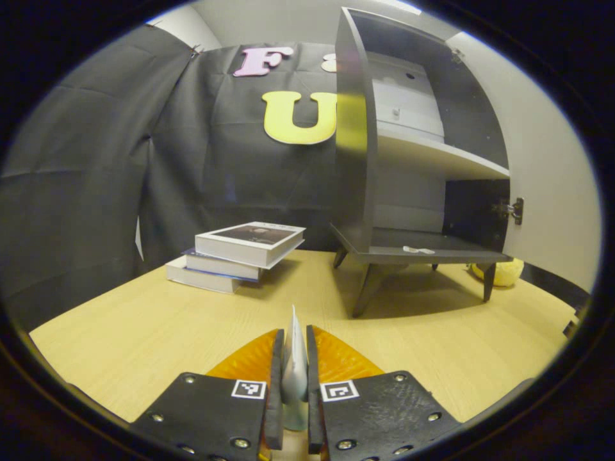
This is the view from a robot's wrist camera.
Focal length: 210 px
Input: how far away is pixel (409, 355) from the camera in this shot
Give it in mm. Format: JSON
Output: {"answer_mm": 215}
Input: Would you say the tabletop located at (143, 333) or pixel (266, 218) is farther from the camera? Format: JSON
Output: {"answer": "pixel (266, 218)"}
Input: From the camera's point of view, is pixel (393, 355) or pixel (357, 203) farther away? Format: JSON
Output: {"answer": "pixel (357, 203)"}
Input: What's the camera's distance to pixel (155, 341)? Give it in mm. Format: JSON
Output: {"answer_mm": 186}
Input: Tell me the distance between the camera and pixel (323, 128). Give it in mm. Format: JSON
Output: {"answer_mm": 689}
